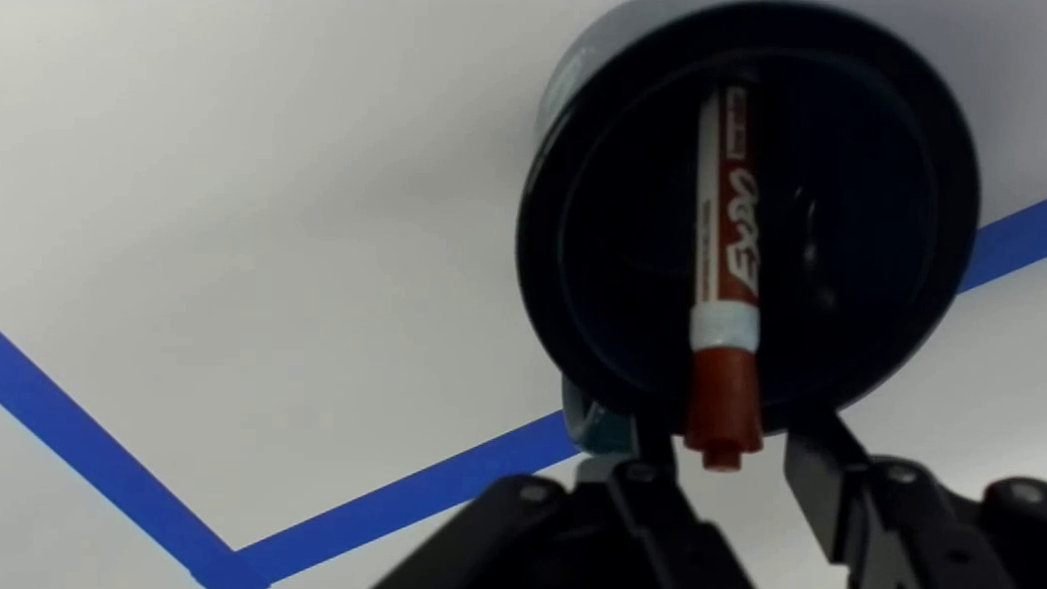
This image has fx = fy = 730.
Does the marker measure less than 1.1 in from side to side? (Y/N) Y.
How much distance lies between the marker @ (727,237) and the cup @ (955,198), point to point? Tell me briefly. Straight line: 2.0 in.
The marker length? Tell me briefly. 4.0 in or so.
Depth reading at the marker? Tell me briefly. Close to 7.2 in.
